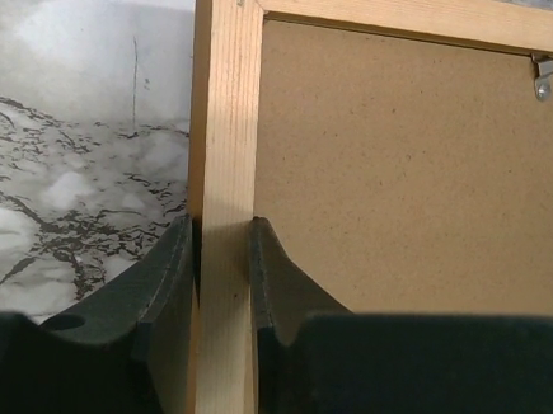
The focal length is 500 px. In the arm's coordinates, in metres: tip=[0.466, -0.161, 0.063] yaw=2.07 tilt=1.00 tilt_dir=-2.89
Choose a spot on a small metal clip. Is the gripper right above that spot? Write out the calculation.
Small metal clip: pixel (544, 65)
Spot straight below the gripper: (223, 229)
Offset right in the picture: about 0.121 m
Offset up in the picture: about 0.059 m
Picture right, in the arm's axes = (cos(yaw), sin(yaw)) = (cos(2.07), sin(2.07)) = (-0.479, 0.878)
Picture up, in the arm's axes = (-sin(yaw), cos(yaw)) = (-0.878, -0.479)
Move = offset right * picture right + offset up * picture up = 0.121 * (-0.479, 0.878) + 0.059 * (-0.878, -0.479) = (-0.110, 0.078) m
Target = tip + move = (0.466, -0.161) + (-0.110, 0.078) = (0.356, -0.083) m
Distance to move = sqrt((-0.110)^2 + 0.078^2) = 0.135 m
Lined up (within 0.02 m)? 0.135 >= 0.02, so no
